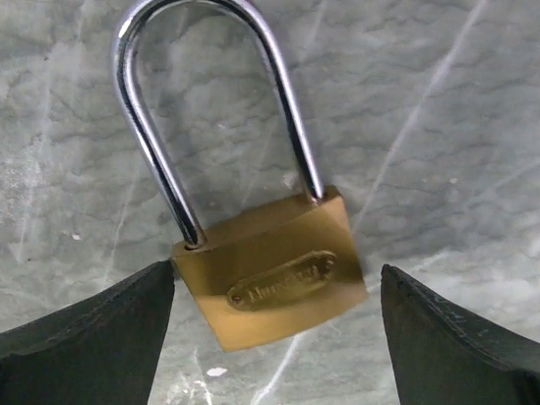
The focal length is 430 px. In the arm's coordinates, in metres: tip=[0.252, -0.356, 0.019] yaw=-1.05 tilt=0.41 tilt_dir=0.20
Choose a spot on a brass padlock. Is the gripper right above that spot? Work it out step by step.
Brass padlock: pixel (269, 268)
Where the gripper would land: (275, 272)
Offset right in the image ≈ -0.003 m
Offset up in the image ≈ 0.009 m
Image right, in the arm's axes = (cos(yaw), sin(yaw)) = (cos(-1.05), sin(-1.05)) = (0.498, -0.867)
Image up, in the arm's axes = (-sin(yaw), cos(yaw)) = (0.867, 0.498)
Move = offset right × image right + offset up × image up = -0.003 × (0.498, -0.867) + 0.009 × (0.867, 0.498) = (0.006, 0.007) m
New position = tip + move = (0.252, -0.356) + (0.006, 0.007) = (0.258, -0.349) m
Distance to move = √(0.006² + 0.007²) = 0.009 m
Lined up (within 0.02 m)? 0.009 < 0.02, so yes
